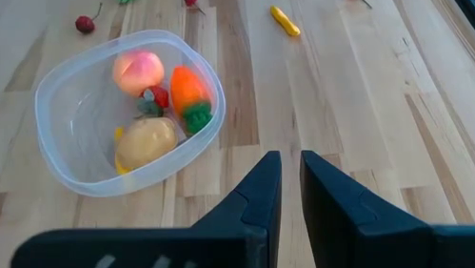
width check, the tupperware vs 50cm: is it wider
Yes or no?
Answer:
no
